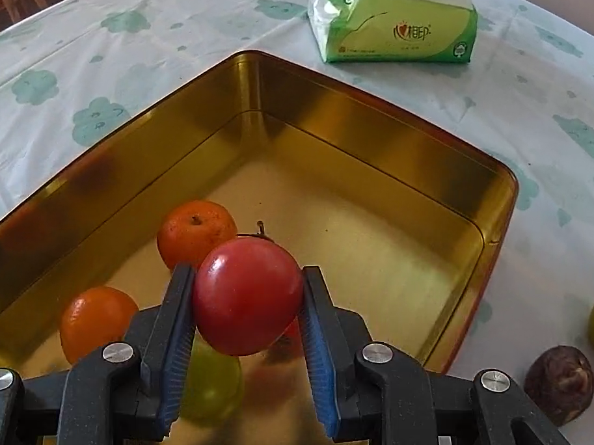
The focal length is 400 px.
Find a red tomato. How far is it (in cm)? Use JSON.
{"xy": [248, 285], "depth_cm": 9.9}
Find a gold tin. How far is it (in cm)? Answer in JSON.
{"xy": [400, 212], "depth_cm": 20.8}
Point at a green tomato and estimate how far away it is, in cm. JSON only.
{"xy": [212, 393], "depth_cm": 12.7}
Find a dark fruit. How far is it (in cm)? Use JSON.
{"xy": [559, 382], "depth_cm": 11.3}
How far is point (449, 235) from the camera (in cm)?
19.4
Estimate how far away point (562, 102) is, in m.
0.267
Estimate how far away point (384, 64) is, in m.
0.307
